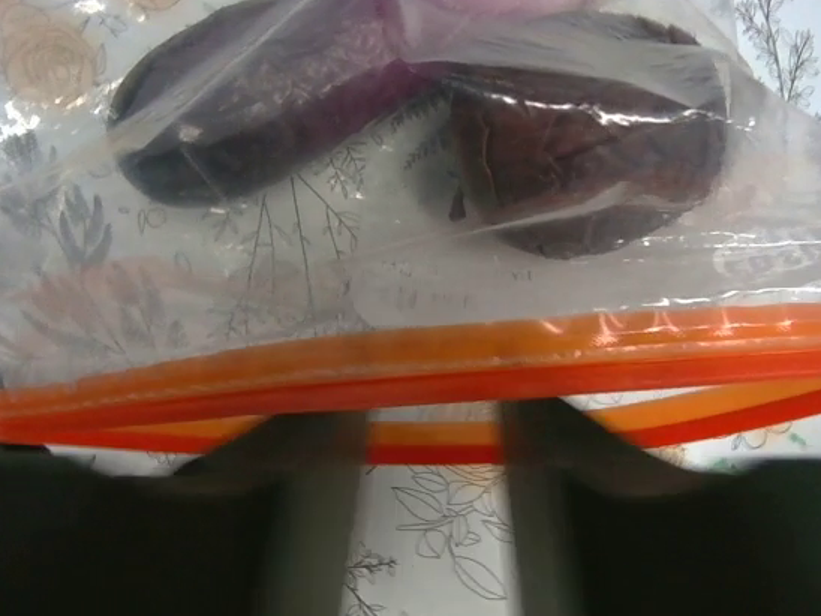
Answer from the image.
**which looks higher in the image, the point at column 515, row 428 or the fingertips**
In the image, the fingertips appear higher than the point at column 515, row 428.

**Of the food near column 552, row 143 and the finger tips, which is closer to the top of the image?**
The food near column 552, row 143 is closer to the top edge than the finger tips.

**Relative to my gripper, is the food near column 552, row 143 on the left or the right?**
I'm going with right.

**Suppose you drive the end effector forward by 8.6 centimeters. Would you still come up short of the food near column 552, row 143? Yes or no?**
No.

